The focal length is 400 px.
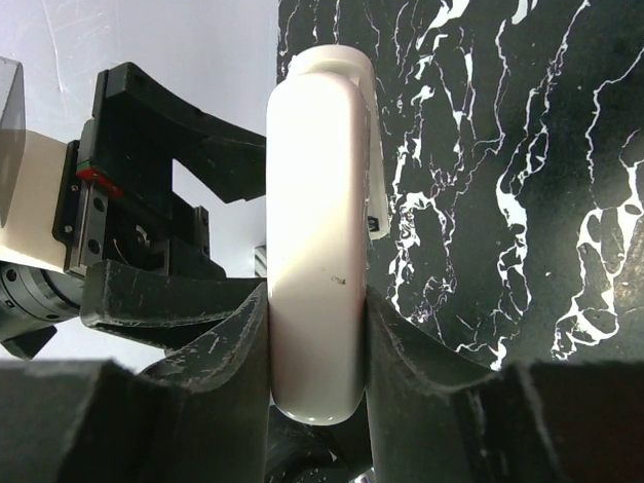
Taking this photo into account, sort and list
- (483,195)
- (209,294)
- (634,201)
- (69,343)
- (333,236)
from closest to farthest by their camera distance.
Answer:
(333,236) → (209,294) → (634,201) → (483,195) → (69,343)

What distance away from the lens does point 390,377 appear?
86mm

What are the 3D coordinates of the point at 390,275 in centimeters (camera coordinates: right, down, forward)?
(6.1, 3.1, 35.6)

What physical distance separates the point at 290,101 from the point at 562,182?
0.574 ft

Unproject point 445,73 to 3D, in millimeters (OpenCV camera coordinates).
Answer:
(82, -112, 267)

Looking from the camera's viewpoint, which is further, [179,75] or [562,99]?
[179,75]

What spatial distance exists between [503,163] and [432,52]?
0.092m

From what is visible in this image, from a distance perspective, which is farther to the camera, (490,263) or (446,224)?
(446,224)

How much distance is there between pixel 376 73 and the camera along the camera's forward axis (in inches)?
12.66

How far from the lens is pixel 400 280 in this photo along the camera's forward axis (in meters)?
0.348

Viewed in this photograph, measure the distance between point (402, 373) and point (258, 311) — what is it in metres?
0.052

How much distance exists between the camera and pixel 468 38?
247mm

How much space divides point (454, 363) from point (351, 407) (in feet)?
0.174

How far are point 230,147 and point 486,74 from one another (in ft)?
0.524

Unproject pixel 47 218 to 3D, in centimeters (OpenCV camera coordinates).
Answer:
(-10.4, -0.9, 15.2)

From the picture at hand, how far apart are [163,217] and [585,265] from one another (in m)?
0.222

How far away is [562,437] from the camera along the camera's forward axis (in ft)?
0.102

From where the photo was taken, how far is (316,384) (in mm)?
118

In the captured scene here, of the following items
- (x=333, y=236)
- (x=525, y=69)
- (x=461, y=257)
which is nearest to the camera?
(x=333, y=236)

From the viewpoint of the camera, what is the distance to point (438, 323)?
31.9cm

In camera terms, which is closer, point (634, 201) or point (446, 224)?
point (634, 201)

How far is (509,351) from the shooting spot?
266 millimetres

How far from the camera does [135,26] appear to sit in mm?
407
